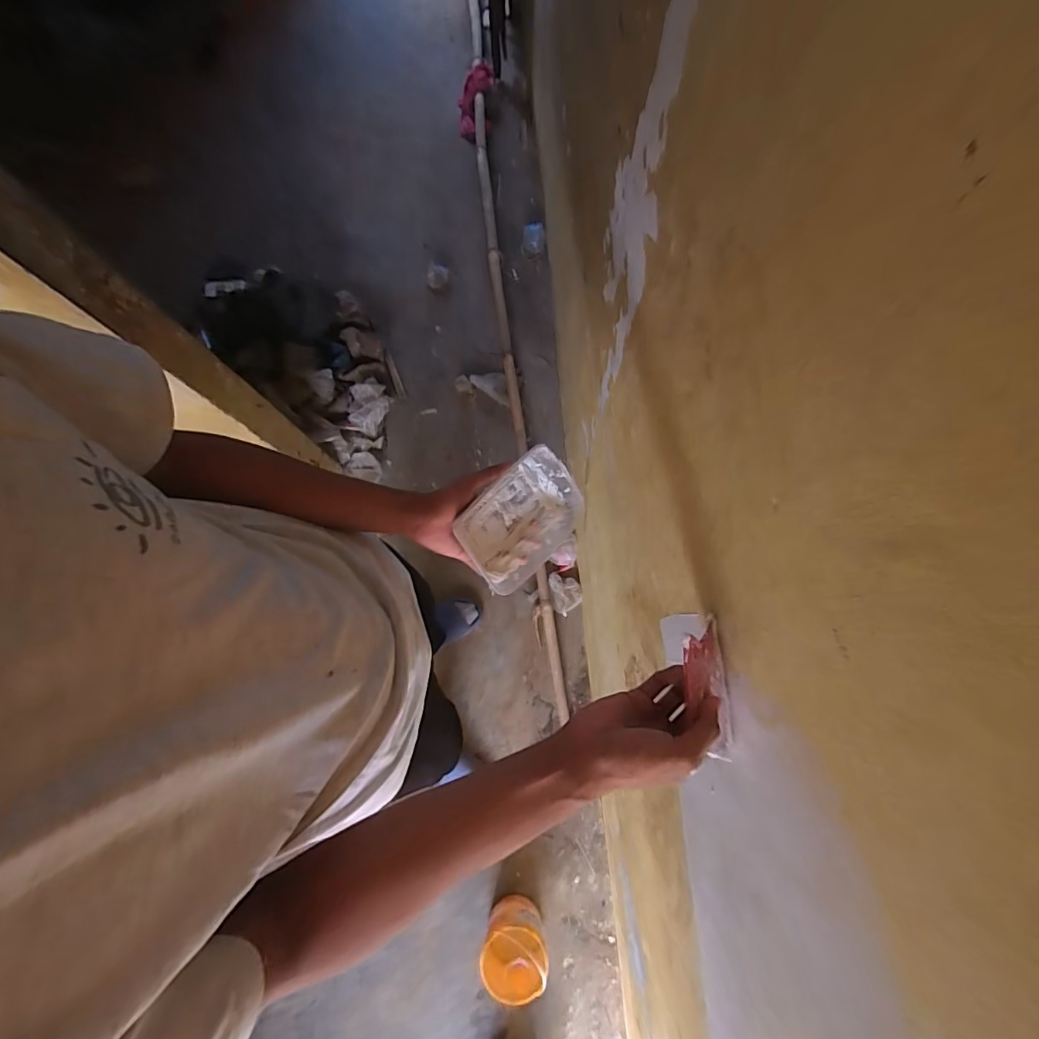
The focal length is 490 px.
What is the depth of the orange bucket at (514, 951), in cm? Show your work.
Edges: (514, 894), (514, 1008)
Actual size ≈ 28.9 cm
Size in pixels = 1008 - 894 = 114 px
Distance = focal length × actual size / size in pixels = 490 × 28.9 / 114 = 124.2 cm
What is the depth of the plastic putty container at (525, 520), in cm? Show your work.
Edges: (473, 566), (570, 473)
Actual size ≈ 17.1 cm
Size in pixels = √((570 - 473)² + (566 - 473)²) = 134 px
Distance = focal length × actual size / size in pixels = 490 × 17.1 / 134 = 62.5 cm
